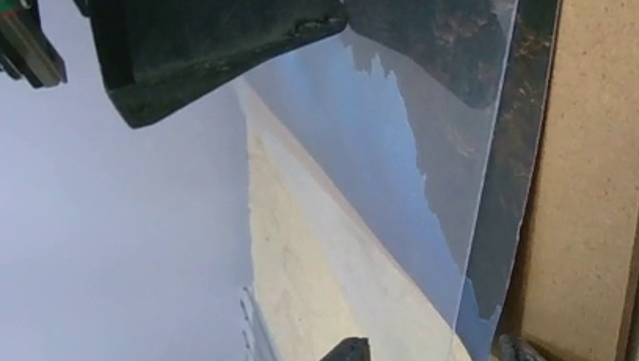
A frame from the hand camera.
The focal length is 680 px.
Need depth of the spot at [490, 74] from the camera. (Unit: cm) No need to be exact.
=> 14 cm
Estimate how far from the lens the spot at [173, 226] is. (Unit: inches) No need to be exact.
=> 19 in
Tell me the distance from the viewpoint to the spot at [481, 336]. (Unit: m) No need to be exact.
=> 0.16 m
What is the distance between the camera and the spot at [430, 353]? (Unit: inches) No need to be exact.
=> 8 in
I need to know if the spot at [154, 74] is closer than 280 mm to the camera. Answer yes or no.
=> yes
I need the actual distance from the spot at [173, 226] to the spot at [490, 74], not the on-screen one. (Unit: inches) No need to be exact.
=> 15 in
